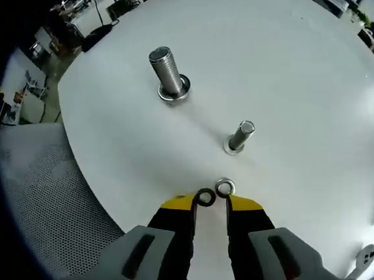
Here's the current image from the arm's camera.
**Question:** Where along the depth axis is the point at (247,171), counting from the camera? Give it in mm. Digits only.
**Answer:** 125

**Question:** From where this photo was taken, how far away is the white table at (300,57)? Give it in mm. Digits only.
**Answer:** 141

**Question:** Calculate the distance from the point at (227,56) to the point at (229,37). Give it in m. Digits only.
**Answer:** 0.049

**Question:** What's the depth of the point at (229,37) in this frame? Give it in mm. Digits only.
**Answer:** 170

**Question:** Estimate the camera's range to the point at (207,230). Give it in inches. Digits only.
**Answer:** 4.7

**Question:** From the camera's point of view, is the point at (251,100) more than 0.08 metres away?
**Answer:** yes

